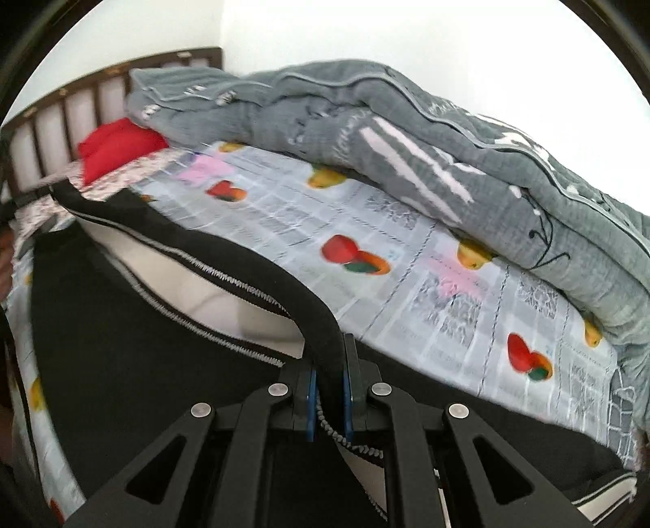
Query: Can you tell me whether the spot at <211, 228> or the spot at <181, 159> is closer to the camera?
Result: spot at <211, 228>
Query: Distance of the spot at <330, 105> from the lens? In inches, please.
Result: 14.7
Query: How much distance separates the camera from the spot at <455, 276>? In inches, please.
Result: 10.8
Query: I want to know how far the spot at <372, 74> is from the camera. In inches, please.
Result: 11.8
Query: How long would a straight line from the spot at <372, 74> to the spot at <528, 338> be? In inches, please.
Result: 17.3
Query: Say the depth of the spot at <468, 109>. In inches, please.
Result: 16.0
